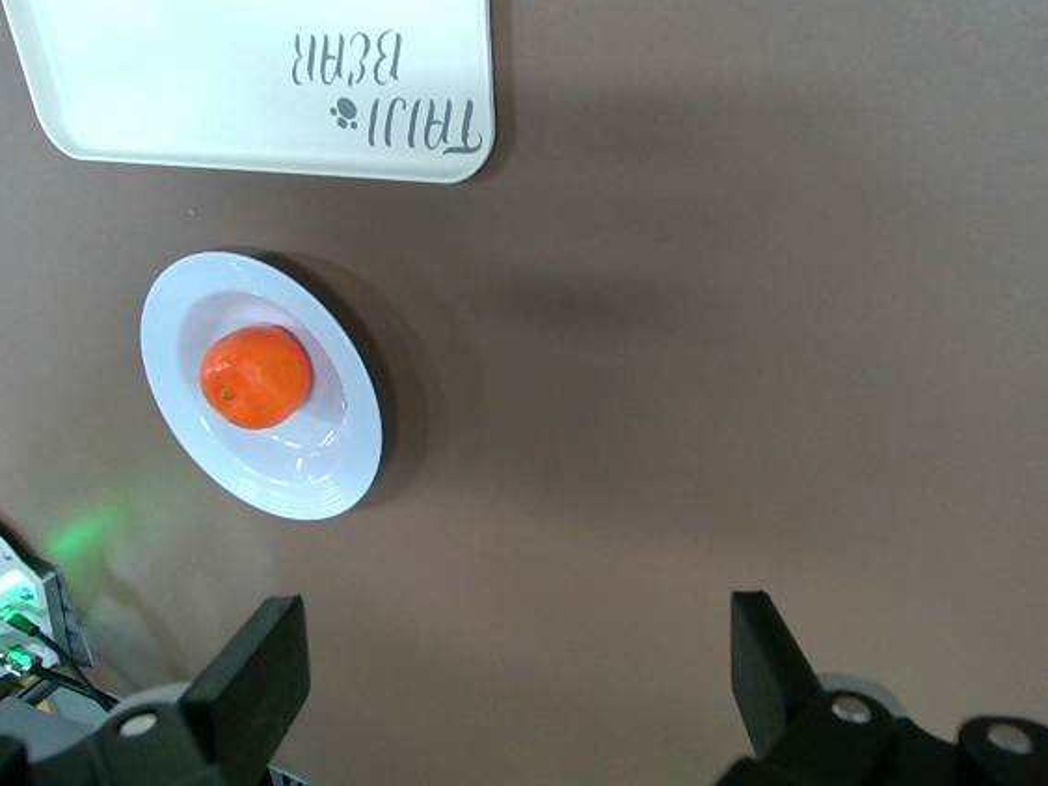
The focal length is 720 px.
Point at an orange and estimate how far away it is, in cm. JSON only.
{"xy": [257, 377], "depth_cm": 49.4}
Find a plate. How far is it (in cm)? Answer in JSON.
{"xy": [174, 293], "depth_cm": 52.2}
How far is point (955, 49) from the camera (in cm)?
32.5
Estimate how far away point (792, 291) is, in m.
0.393
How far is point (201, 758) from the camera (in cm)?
9.3
